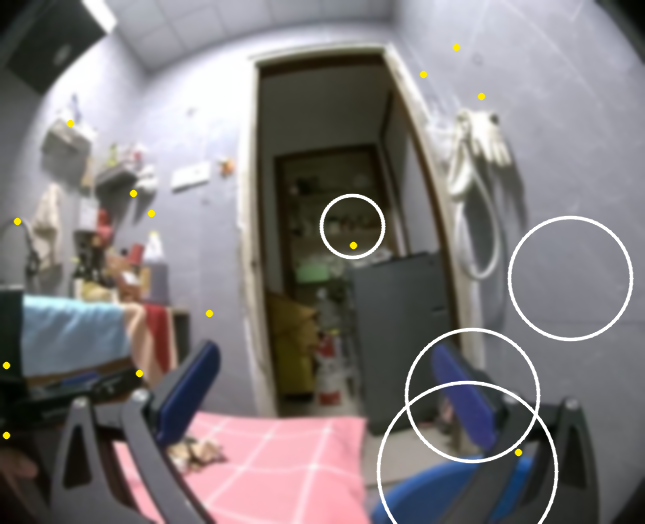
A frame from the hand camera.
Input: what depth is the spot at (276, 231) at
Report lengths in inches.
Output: ~82.6 inches
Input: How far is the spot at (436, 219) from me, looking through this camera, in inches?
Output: ~35.3 inches
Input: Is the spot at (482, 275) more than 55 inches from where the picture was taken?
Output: Nope
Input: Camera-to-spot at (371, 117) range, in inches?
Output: ~71.6 inches
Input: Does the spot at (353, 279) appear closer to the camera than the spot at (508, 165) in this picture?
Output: Nope
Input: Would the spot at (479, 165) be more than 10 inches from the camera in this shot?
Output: Yep
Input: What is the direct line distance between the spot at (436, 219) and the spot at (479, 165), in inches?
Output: ~10.9 inches
